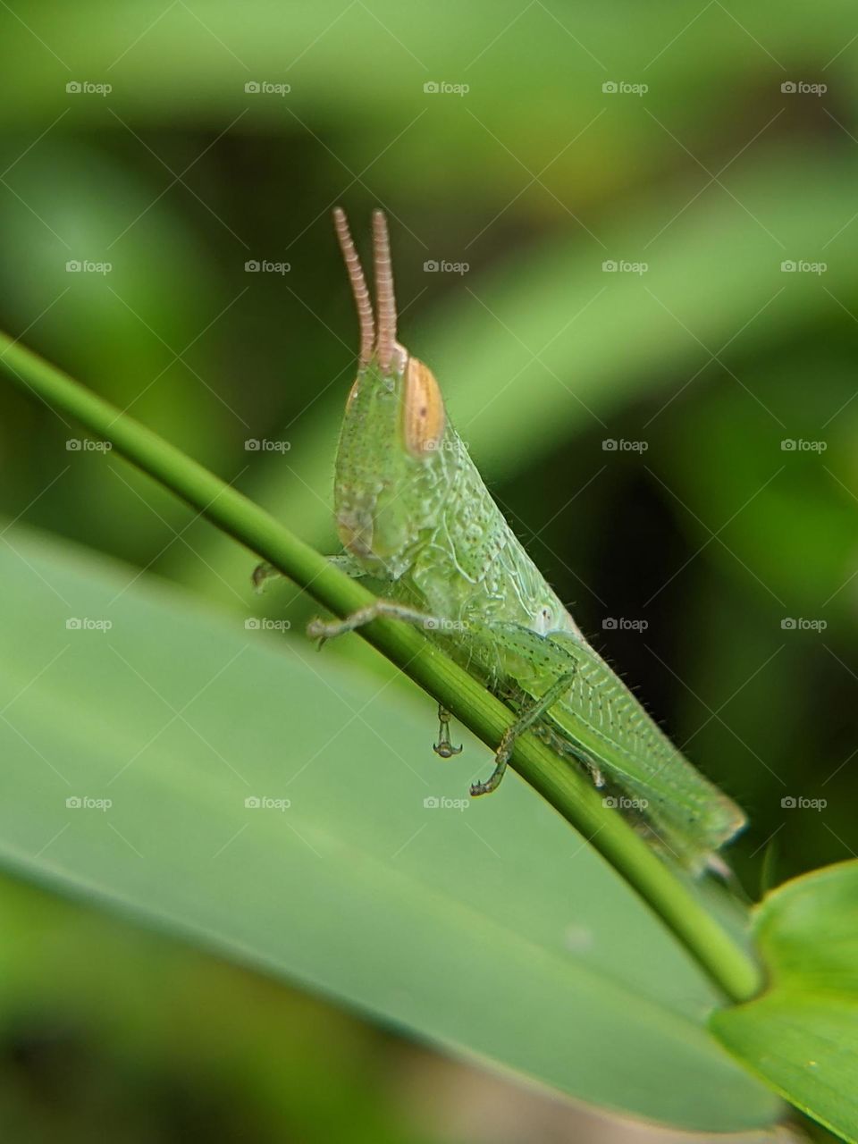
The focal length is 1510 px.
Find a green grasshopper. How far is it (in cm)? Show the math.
Position in the image: (491, 588)
Edge pixels: (335, 213), (697, 872)
Apparent span = √((697 − 335)² + (872 − 213)²) = 752 px
True span ≈ 2.5 cm
Depth = focal length × true span / apparent span = 1510 × 2.5 / 752 = 5.0 cm
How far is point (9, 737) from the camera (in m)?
0.05
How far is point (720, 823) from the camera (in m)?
0.06
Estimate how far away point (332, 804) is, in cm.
5.4
